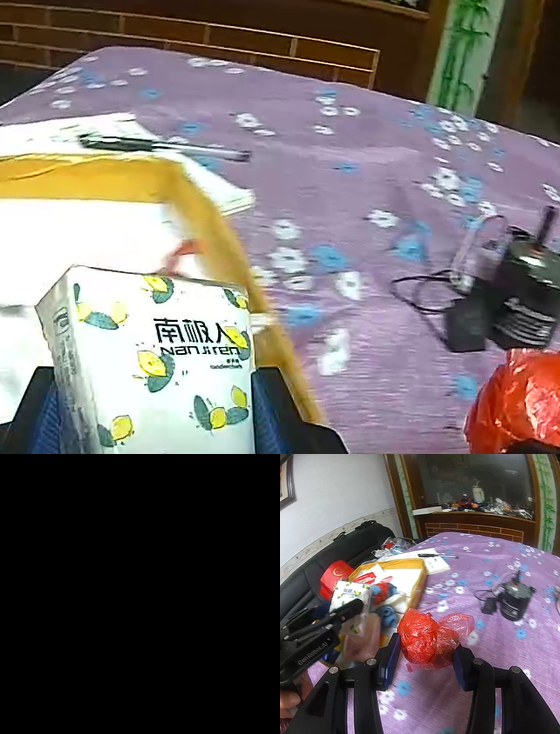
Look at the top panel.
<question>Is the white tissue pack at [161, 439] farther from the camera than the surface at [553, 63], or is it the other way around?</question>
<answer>The surface at [553, 63].</answer>
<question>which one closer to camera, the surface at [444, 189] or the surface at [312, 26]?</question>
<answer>The surface at [444, 189].</answer>
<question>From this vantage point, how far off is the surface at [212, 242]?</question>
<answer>Roughly 28.4 cm.</answer>
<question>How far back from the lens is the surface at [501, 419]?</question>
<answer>Roughly 13.5 cm.</answer>
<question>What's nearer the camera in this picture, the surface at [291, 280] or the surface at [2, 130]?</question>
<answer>The surface at [291, 280].</answer>
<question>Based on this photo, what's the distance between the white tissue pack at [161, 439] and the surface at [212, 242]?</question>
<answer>Roughly 19.2 cm.</answer>
